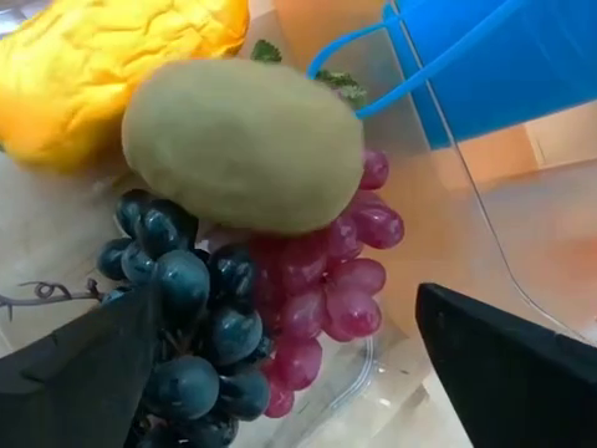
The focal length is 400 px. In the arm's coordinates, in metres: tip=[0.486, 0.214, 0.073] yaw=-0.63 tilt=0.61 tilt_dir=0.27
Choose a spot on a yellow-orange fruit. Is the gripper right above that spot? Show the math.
Yellow-orange fruit: pixel (102, 69)
Where the gripper would land: (262, 294)
Offset right in the image ≈ -0.049 m
Offset up in the image ≈ 0.071 m
Image right, in the arm's axes = (cos(yaw), sin(yaw)) = (cos(-0.63), sin(-0.63)) = (0.808, -0.589)
Image up, in the arm's axes = (-sin(yaw), cos(yaw)) = (0.589, 0.808)
Move = offset right × image right + offset up × image up = -0.049 × (0.808, -0.589) + 0.071 × (0.589, 0.808) = (0.002, 0.086) m
New position = tip + move = (0.486, 0.214) + (0.002, 0.086) = (0.488, 0.300) m
Distance to move = √(0.002² + 0.086²) = 0.086 m
Lined up (within 0.02 m)? 0.086 ≥ 0.02, so no
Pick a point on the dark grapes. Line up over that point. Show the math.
Dark grapes: pixel (184, 325)
Where the gripper would land: (262, 294)
Offset right in the image ≈ -0.026 m
Offset up in the image ≈ -0.007 m
Image right, in the arm's axes = (cos(yaw), sin(yaw)) = (cos(-0.63), sin(-0.63)) = (0.808, -0.589)
Image up, in the arm's axes = (-sin(yaw), cos(yaw)) = (0.589, 0.808)
Move = offset right × image right + offset up × image up = -0.026 × (0.808, -0.589) + (-0.007) × (0.589, 0.808) = (-0.025, 0.010) m
New position = tip + move = (0.486, 0.214) + (-0.025, 0.010) = (0.461, 0.224) m
Distance to move = √((-0.025)² + 0.010²) = 0.027 m
Already lined up (within 0.02 m)? 0.027 ≥ 0.02, so no
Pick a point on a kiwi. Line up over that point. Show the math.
Kiwi: pixel (241, 142)
Where the gripper would land: (262, 294)
Offset right in the image ≈ -0.015 m
Offset up in the image ≈ 0.041 m
Image right, in the arm's axes = (cos(yaw), sin(yaw)) = (cos(-0.63), sin(-0.63)) = (0.808, -0.589)
Image up, in the arm's axes = (-sin(yaw), cos(yaw)) = (0.589, 0.808)
Move = offset right × image right + offset up × image up = -0.015 × (0.808, -0.589) + 0.041 × (0.589, 0.808) = (0.012, 0.042) m
New position = tip + move = (0.486, 0.214) + (0.012, 0.042) = (0.498, 0.256) m
Distance to move = √(0.012² + 0.042²) = 0.044 m
Already lined up (within 0.02 m)? 0.044 ≥ 0.02, so no
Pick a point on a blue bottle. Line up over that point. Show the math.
Blue bottle: pixel (526, 62)
Where the gripper would land: (262, 294)
Offset right in the image ≈ 0.071 m
Offset up in the image ≈ 0.070 m
Image right, in the arm's axes = (cos(yaw), sin(yaw)) = (cos(-0.63), sin(-0.63)) = (0.808, -0.589)
Image up, in the arm's axes = (-sin(yaw), cos(yaw)) = (0.589, 0.808)
Move = offset right × image right + offset up × image up = 0.071 × (0.808, -0.589) + 0.070 × (0.589, 0.808) = (0.099, 0.015) m
New position = tip + move = (0.486, 0.214) + (0.099, 0.015) = (0.585, 0.229) m
Distance to move = √(0.099² + 0.015²) = 0.100 m
Already lined up (within 0.02 m)? 0.100 ≥ 0.02, so no
